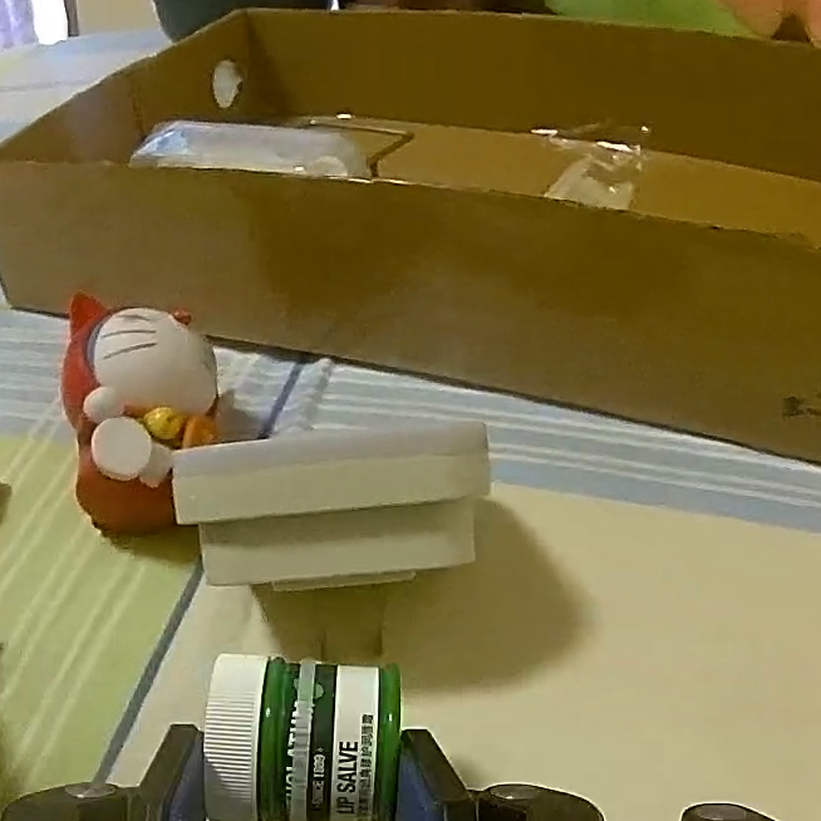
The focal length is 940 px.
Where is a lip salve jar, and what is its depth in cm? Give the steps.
Location: (298, 736)
Edge pixels: (203, 738), (398, 742)
Apparent size = √((398 − 203)² + (742 − 738)²) = 195 px
Actual size ≈ 2.7 cm
Distance = focal length × actual size / apparent size = 940 × 2.7 / 195 = 13.0 cm
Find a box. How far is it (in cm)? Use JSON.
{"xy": [786, 289], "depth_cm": 20.6}
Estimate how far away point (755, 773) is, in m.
0.172
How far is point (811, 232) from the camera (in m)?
0.328
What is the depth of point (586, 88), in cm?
38.6
